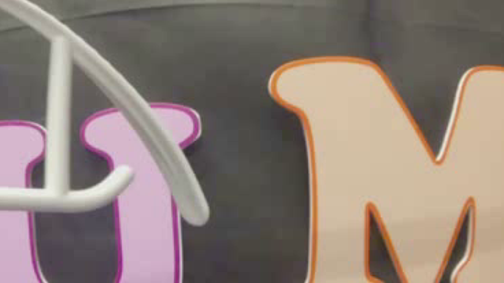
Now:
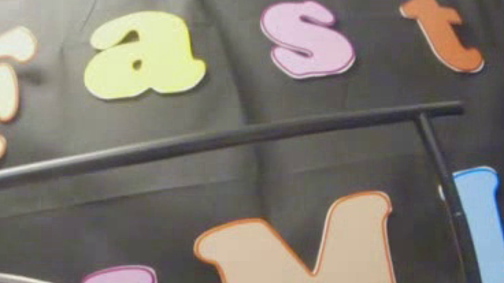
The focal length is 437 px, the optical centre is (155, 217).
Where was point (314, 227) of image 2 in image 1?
[442, 94]
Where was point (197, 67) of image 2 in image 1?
out of view
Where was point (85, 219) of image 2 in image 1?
[104, 38]
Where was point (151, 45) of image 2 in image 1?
out of view
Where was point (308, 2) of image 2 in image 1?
out of view
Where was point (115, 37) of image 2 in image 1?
out of view
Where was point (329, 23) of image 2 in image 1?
out of view
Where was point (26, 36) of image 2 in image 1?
out of view
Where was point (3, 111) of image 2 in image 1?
out of view
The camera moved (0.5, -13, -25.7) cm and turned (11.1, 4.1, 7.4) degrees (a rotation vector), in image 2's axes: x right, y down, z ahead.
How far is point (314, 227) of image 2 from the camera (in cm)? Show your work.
Match in image 1: (442, 94)
Lens distortion: too large to triangulate
Depth ≈ 70.3 cm
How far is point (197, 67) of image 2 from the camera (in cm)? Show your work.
Match in image 1: out of view, so can't triangulate
Depth ≈ 81.2 cm
